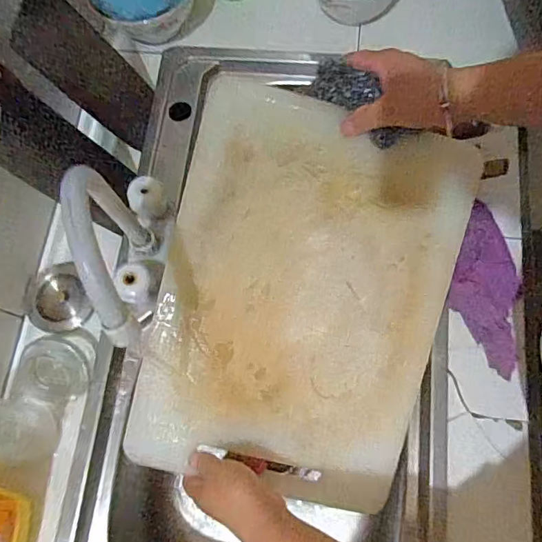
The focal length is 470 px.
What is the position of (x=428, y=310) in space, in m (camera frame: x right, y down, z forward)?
(0.161, 0.041, 0.468)

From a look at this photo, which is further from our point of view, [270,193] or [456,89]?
[270,193]

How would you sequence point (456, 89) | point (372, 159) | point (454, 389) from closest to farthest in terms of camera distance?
point (456, 89) < point (372, 159) < point (454, 389)

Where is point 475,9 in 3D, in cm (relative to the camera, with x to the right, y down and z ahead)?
(34.9, -44.4, 79.0)

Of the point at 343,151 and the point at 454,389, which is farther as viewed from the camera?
the point at 454,389

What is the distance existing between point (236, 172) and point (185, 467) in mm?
304

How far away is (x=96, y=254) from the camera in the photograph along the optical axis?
343 millimetres

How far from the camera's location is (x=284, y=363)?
0.474m

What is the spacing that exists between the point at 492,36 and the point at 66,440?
0.919 m

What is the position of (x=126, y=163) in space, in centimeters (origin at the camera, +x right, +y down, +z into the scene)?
(-17.9, -13.4, 60.5)

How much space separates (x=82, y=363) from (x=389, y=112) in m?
0.421

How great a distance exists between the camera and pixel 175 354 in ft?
1.548

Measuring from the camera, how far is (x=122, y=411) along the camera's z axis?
1.818 ft

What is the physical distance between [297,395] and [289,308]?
0.090 meters

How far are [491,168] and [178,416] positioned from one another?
44.0 cm

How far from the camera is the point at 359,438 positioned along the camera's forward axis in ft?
1.560

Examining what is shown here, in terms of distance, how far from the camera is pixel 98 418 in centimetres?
55.3

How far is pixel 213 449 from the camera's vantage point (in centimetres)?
48.4

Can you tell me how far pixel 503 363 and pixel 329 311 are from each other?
0.709ft

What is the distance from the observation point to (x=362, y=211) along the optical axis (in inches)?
18.29

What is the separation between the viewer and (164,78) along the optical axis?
2.269 ft

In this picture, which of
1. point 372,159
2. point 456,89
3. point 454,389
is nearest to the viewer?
point 456,89

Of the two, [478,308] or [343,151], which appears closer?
[343,151]
